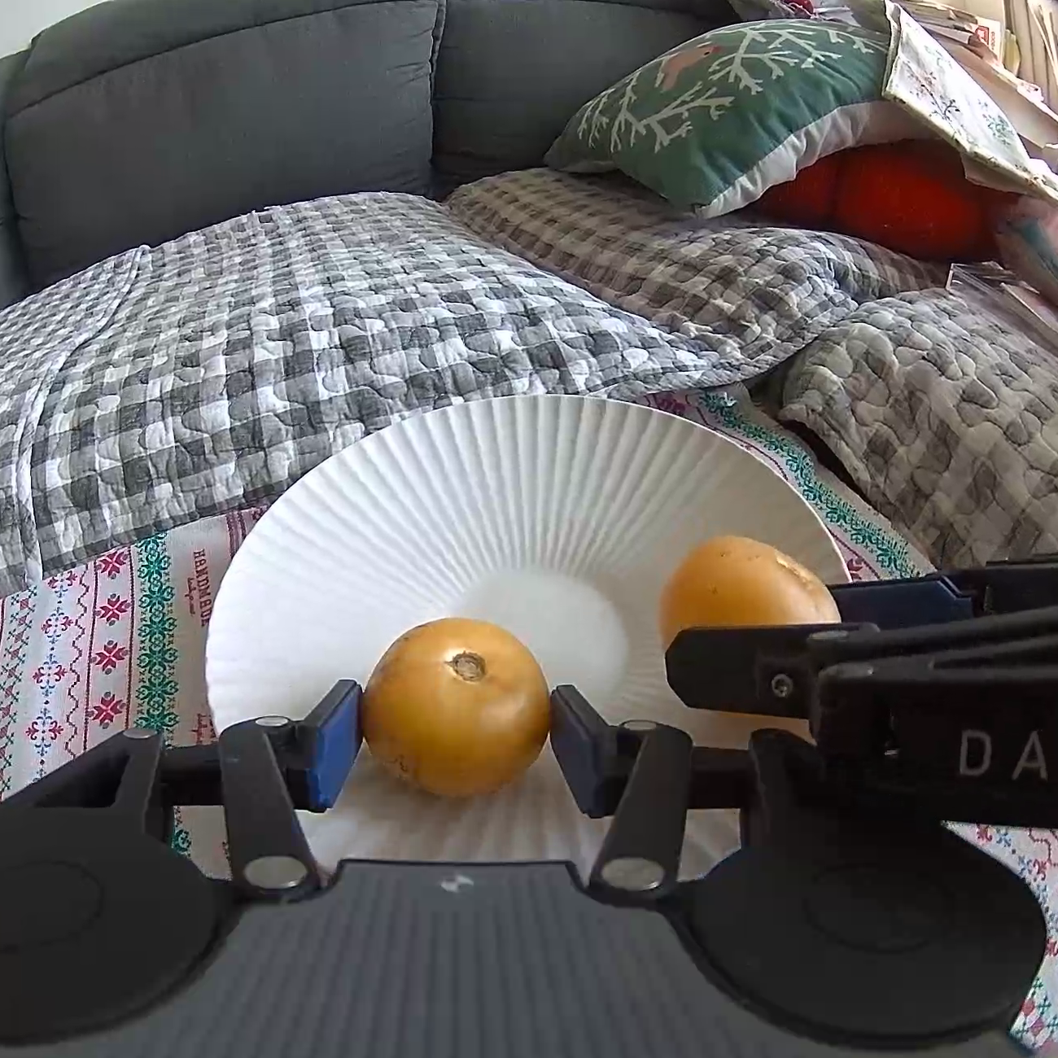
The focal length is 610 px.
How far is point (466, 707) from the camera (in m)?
0.139
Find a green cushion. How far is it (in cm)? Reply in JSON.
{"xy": [719, 119], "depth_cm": 32.0}
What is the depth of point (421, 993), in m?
0.043
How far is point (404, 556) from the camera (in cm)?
23.5
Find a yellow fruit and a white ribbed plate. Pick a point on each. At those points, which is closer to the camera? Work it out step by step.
Yellow fruit: at (457, 699), depth ≈ 14.0 cm
White ribbed plate: at (548, 519), depth ≈ 24.3 cm
Depths: 14.0 < 24.3
Closer to the camera: yellow fruit
